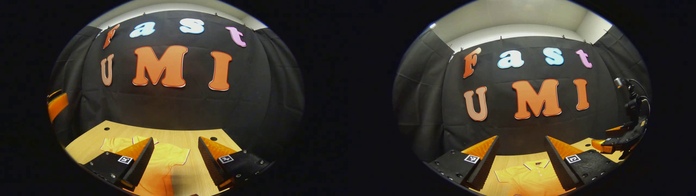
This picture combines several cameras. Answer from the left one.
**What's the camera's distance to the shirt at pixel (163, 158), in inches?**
approximately 13.0 in

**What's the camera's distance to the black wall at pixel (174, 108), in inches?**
approximately 22.8 in

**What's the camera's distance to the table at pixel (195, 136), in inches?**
approximately 21.5 in

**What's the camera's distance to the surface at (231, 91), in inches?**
approximately 20.4 in

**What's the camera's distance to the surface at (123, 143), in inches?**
approximately 14.8 in

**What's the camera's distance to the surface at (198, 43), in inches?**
approximately 17.1 in

